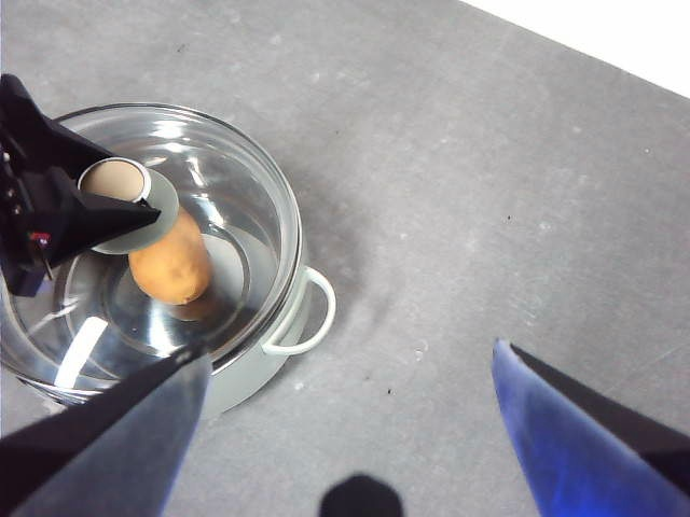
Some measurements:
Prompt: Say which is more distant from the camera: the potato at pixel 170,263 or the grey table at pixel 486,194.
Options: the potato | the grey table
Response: the grey table

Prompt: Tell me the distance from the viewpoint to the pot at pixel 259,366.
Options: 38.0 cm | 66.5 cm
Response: 38.0 cm

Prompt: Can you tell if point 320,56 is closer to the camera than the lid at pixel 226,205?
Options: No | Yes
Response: No

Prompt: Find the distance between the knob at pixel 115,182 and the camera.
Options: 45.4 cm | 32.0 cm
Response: 32.0 cm

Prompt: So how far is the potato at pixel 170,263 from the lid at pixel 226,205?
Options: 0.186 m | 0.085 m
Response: 0.085 m

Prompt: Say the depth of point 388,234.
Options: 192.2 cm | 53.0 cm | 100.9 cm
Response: 53.0 cm

